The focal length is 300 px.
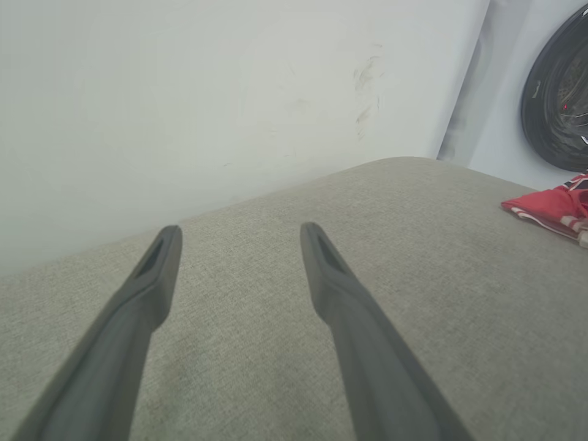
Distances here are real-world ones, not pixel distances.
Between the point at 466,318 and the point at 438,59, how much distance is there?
80.0 cm

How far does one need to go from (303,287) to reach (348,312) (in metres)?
0.149

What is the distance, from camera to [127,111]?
0.359 meters

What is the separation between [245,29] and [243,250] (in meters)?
0.356

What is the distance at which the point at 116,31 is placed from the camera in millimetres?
313

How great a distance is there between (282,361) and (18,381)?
139 mm

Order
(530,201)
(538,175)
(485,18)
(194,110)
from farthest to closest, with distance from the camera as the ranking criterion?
(538,175) → (485,18) → (194,110) → (530,201)

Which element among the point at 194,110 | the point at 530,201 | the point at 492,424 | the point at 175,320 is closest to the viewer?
the point at 492,424

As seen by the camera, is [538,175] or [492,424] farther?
[538,175]

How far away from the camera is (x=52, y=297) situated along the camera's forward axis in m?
0.191

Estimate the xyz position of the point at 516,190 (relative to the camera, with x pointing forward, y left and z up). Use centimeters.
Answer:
(42.5, -29.1, 4.0)

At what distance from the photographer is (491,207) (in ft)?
1.206

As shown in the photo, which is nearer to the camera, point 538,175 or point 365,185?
point 365,185

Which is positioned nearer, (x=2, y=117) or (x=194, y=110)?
(x=2, y=117)

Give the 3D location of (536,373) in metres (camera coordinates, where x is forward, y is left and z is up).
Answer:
(0.182, -0.136, -0.086)

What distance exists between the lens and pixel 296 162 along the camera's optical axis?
629 millimetres

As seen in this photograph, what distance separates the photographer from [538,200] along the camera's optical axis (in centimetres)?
34.1

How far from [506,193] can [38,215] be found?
58.9 cm

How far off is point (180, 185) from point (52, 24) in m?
0.252

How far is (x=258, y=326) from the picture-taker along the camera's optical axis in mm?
185

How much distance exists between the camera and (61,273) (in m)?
0.216

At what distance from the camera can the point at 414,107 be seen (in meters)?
0.823

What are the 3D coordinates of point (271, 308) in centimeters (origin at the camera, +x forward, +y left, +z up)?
(19.8, 1.5, -5.7)
